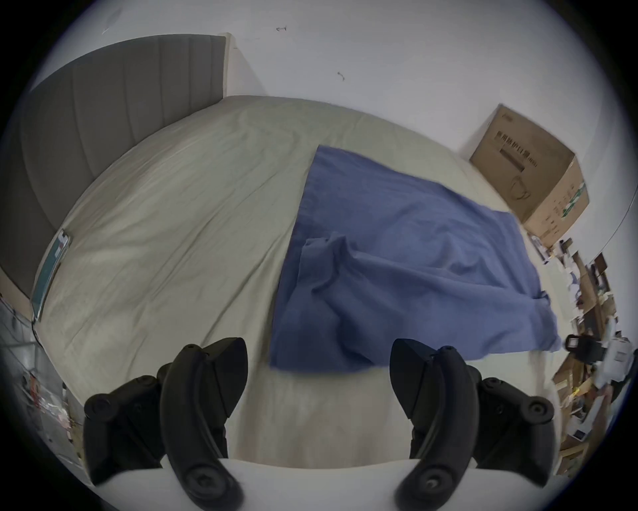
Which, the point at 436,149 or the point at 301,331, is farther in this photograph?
the point at 436,149

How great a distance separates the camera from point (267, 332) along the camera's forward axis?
0.141 meters

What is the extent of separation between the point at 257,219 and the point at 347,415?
0.699ft

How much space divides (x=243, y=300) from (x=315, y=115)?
63.9cm

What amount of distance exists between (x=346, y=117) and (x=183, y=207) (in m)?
0.665

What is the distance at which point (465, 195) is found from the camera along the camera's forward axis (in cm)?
41.2

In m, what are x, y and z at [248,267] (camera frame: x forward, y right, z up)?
(0.171, -0.067, -0.010)

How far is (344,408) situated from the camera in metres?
0.115

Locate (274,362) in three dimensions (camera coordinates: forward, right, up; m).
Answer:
(0.128, -0.034, -0.081)

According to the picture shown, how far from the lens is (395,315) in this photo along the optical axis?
0.531 ft

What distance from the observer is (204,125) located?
1.227 feet

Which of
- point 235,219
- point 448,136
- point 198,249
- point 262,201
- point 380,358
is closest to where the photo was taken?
point 380,358

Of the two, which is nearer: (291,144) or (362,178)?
(362,178)

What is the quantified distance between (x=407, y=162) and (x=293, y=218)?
0.385 m

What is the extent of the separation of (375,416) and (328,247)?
0.522ft

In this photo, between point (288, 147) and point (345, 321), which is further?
point (288, 147)

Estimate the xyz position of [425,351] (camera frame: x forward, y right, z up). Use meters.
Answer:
(0.069, 0.048, -0.043)

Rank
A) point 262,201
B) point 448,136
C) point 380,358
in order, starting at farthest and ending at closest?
point 448,136 → point 262,201 → point 380,358

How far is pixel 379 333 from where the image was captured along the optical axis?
0.491 feet

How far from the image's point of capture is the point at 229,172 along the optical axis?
253 millimetres

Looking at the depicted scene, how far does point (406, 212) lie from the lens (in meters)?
0.276

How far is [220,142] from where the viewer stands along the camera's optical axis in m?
0.312

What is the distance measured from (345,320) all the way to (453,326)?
125 millimetres
